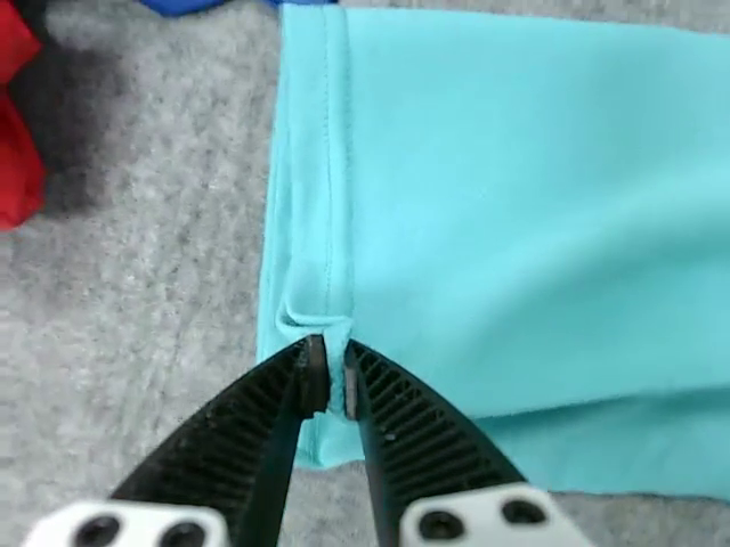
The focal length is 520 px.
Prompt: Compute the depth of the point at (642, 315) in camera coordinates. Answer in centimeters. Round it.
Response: 15 centimeters

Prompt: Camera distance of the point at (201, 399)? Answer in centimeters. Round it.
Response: 17 centimeters

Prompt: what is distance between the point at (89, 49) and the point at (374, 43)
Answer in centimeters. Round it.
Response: 9 centimeters

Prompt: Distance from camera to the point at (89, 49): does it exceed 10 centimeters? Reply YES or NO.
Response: YES

